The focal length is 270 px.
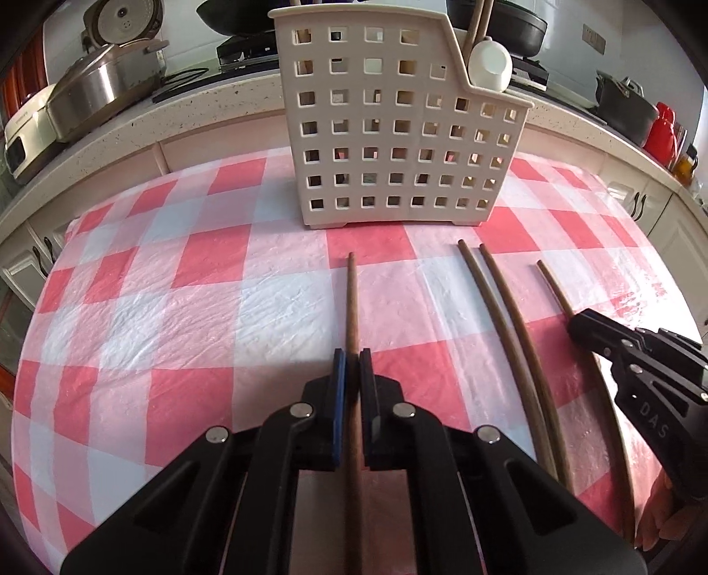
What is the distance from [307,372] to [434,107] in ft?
0.510

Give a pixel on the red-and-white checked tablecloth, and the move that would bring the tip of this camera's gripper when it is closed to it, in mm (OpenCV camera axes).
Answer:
[177,274], offset (-126, -47, 38)

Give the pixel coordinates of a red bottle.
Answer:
(659, 133)

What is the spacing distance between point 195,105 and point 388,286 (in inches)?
10.32

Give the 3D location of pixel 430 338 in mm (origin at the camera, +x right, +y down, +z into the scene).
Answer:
(42, 25, 140)

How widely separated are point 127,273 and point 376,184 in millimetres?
209

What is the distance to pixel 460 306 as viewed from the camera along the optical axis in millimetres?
153

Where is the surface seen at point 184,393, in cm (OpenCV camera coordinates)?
(-9.0, 5.5, 11.9)

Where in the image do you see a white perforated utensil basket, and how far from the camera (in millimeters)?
[398, 133], 134 millimeters

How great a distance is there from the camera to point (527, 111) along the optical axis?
0.114m

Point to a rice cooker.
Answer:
[32, 136]

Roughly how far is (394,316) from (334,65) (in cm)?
13.8

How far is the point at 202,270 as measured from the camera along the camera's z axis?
6.71 inches

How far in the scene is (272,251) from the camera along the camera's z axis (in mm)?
180

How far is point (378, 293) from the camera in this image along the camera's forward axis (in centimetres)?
15.9

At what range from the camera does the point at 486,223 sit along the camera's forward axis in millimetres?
201

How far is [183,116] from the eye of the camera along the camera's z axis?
0.201 m

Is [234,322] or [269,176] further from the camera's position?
[269,176]

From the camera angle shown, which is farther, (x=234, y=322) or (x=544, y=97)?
(x=544, y=97)

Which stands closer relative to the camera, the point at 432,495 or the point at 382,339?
the point at 432,495

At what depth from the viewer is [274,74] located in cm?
19.6

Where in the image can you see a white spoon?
(489, 67)
